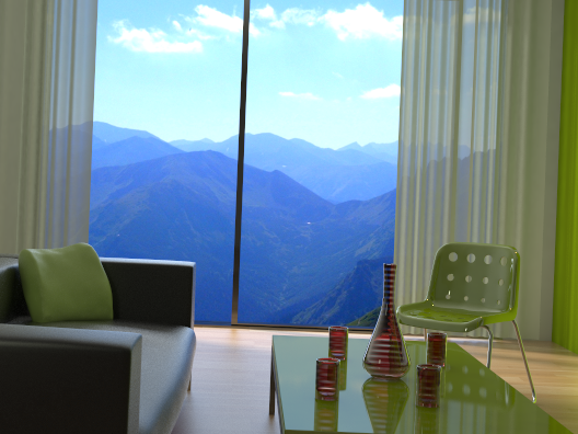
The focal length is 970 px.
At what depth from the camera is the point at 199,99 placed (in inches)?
509

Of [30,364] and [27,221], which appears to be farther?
[27,221]

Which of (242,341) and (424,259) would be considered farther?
(424,259)

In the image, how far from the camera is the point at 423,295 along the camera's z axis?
6803mm

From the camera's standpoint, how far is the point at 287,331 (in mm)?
6817

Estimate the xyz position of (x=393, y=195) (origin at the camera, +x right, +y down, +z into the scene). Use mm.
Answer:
(1379, -285, 12932)

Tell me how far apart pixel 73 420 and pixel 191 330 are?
2.21 meters

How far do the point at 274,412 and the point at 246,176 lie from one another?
29.0 ft

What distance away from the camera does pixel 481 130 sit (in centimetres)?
674

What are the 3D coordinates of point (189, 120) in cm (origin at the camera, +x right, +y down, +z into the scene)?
(-133, -130, 1291)

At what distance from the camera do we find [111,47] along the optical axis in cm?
1265

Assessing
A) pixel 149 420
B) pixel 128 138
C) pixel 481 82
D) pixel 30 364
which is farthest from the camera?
pixel 128 138

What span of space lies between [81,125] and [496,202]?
9.59ft

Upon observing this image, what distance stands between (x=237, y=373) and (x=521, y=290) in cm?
246

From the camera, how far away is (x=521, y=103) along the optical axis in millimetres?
6768

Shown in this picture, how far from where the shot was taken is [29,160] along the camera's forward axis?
6628 mm

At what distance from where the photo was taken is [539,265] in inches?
267

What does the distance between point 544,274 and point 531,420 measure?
4183 millimetres

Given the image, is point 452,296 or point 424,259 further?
point 424,259

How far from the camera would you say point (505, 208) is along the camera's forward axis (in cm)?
677

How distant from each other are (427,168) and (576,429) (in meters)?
2.77

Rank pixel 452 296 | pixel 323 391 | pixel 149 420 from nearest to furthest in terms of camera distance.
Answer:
pixel 149 420 < pixel 323 391 < pixel 452 296

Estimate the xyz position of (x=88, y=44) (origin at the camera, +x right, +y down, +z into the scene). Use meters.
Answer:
(-1.39, -1.20, 6.64)
